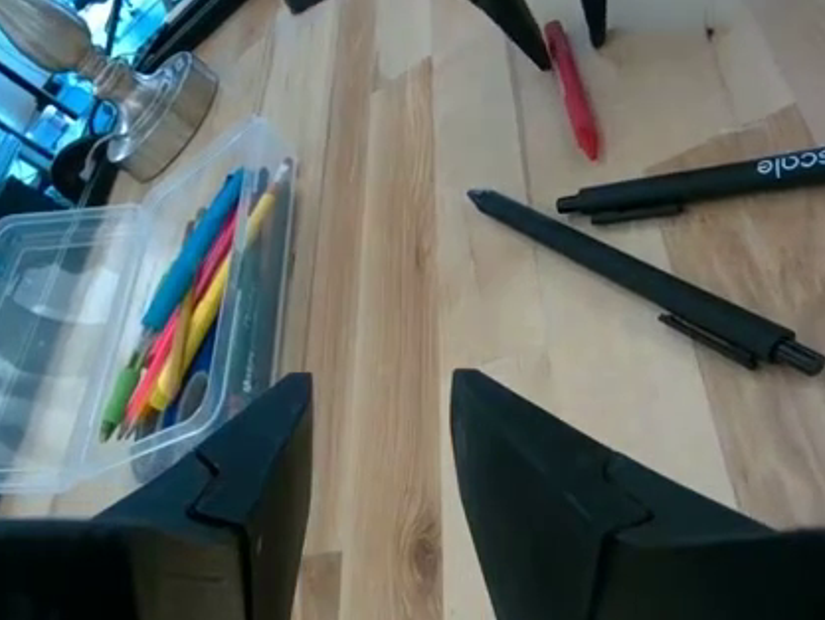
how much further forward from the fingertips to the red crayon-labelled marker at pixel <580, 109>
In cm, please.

Something like 16.2 cm.

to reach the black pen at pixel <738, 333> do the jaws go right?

yes

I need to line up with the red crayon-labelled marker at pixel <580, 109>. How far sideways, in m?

Roughly 0.088 m to the right for the red crayon-labelled marker at pixel <580, 109>.

